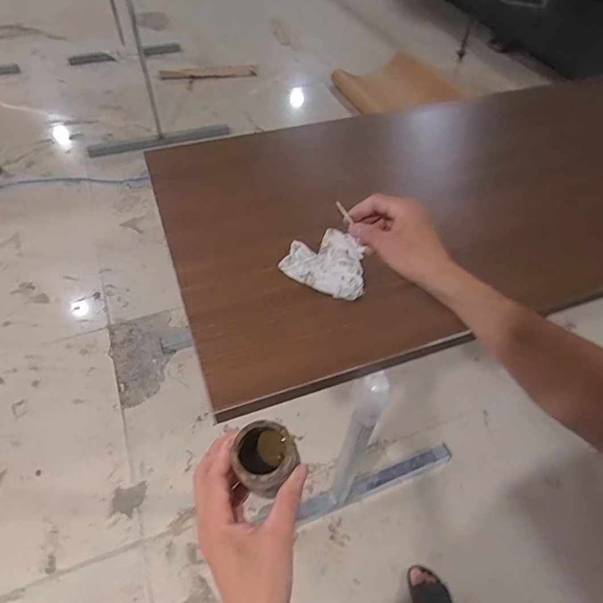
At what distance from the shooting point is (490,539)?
1380 millimetres

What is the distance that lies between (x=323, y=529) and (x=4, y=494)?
3.276 ft

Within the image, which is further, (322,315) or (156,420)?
(156,420)

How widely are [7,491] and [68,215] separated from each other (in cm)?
128.3

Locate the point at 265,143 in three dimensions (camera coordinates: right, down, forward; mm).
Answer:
(-102, -456, 1278)

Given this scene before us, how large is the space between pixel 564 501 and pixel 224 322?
1.29 m

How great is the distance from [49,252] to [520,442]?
208.6cm

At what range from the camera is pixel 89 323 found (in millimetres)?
1782

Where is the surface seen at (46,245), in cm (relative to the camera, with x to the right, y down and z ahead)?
(-116.8, -25.7, 203.0)

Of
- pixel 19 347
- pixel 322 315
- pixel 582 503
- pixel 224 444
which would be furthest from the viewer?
pixel 19 347

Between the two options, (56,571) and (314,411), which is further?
(314,411)

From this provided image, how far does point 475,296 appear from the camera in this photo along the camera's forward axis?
471 mm

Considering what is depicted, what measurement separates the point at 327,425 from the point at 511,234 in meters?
0.88

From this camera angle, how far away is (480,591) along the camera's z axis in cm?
128.1

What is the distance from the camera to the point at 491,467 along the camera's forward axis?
151.3 cm

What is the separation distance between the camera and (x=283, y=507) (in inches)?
14.39

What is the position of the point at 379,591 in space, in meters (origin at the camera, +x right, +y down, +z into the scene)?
(0.226, 0.837, 1.281)

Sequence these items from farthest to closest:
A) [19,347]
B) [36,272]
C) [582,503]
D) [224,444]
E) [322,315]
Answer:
1. [36,272]
2. [19,347]
3. [582,503]
4. [322,315]
5. [224,444]

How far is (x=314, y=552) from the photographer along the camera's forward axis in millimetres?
1323

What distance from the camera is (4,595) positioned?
1220 mm

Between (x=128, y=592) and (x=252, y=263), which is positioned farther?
(x=128, y=592)

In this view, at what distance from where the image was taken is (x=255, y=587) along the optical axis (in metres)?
0.34

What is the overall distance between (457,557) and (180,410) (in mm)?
1018
